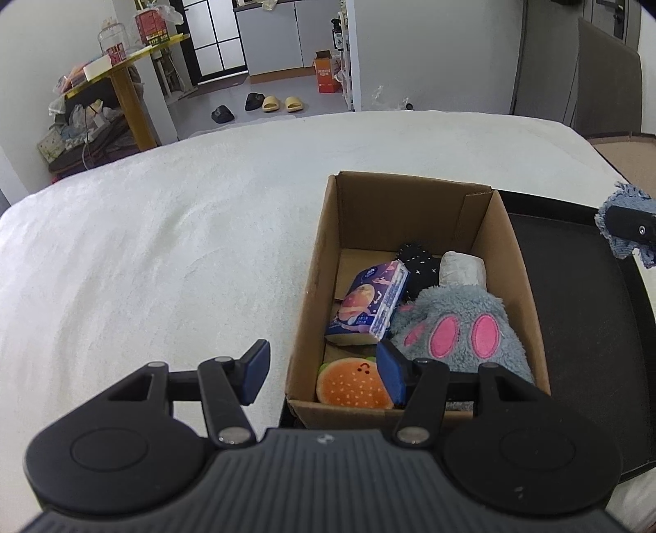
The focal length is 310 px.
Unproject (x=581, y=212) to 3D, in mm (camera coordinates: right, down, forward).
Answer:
(359, -84, 307)

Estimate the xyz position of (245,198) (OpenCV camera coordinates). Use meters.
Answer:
(-0.118, -0.113, 0.440)

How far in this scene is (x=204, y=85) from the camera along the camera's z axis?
2500 millimetres

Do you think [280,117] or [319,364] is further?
[280,117]

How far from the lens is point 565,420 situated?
5.2 cm

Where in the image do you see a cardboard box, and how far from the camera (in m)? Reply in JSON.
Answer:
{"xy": [410, 192], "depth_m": 0.261}

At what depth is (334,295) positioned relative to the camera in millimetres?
286

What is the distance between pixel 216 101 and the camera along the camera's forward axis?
2.073 metres

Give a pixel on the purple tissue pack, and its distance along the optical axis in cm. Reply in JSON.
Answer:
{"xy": [369, 303], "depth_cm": 22.9}

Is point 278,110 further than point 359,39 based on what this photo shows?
Yes

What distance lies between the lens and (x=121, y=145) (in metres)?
1.075

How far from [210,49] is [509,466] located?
338.2 cm

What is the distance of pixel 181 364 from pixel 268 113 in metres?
1.840

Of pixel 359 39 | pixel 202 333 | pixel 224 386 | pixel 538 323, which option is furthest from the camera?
pixel 359 39

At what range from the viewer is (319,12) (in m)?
1.750

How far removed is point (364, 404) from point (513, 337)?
10.9cm

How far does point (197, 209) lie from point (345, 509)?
1.533 feet

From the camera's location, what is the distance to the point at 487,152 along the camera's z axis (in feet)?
1.521

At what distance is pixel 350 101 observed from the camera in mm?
1590
